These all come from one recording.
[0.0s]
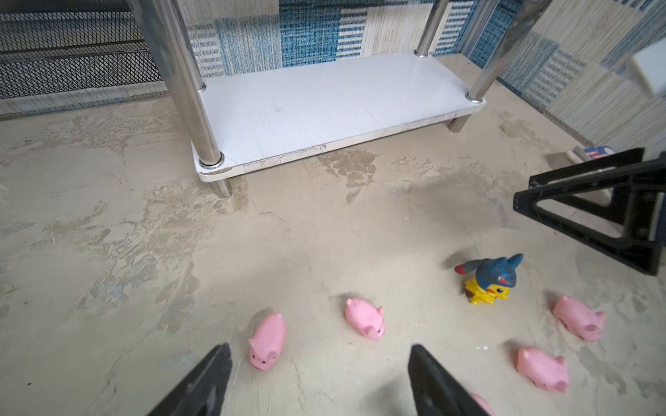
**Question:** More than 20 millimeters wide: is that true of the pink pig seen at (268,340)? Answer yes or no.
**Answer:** Yes.

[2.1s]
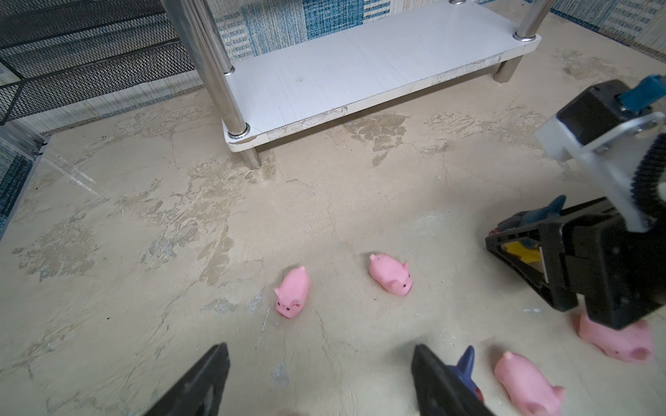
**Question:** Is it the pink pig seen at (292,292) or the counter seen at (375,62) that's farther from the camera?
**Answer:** counter

